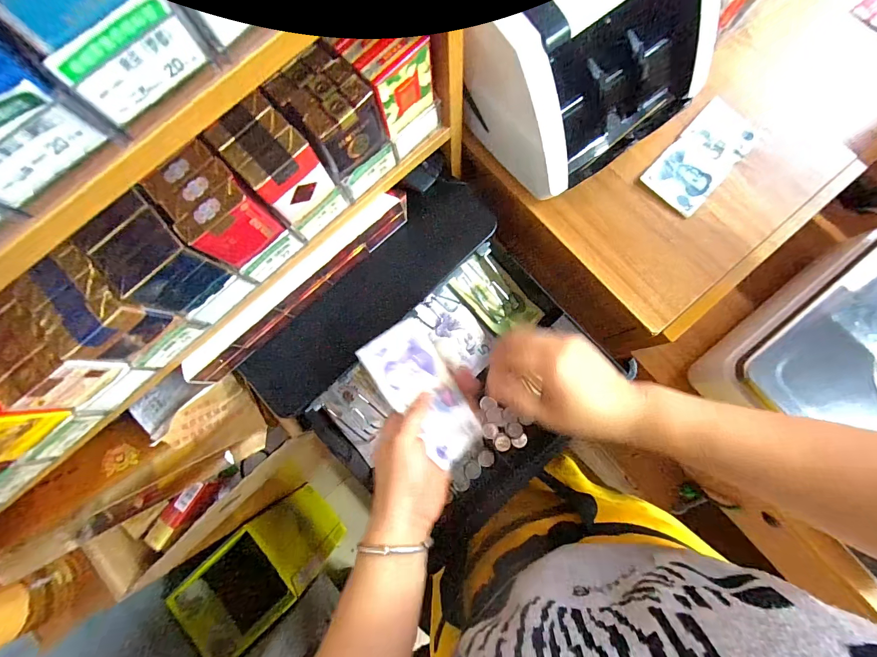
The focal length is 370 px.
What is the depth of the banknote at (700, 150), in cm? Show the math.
Endpoints: (740, 114), (663, 201)
Actual size ≈ 13.2 cm
Apparent size = √((740 - 663)² + (201 - 114)²) = 116 px
Distance from the camera = focal length · actual size / apparent size = 370 · 13.2 / 116 = 42.1 cm
